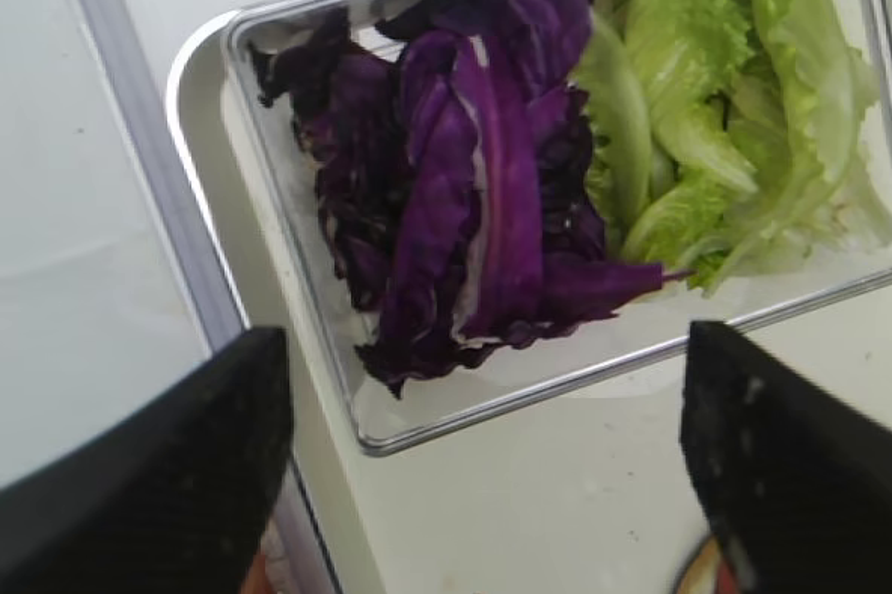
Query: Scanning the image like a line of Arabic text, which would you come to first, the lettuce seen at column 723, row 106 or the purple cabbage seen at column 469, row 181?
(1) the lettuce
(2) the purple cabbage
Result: (1) the lettuce
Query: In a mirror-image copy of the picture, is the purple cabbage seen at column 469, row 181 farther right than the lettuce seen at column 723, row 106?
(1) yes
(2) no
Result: (1) yes
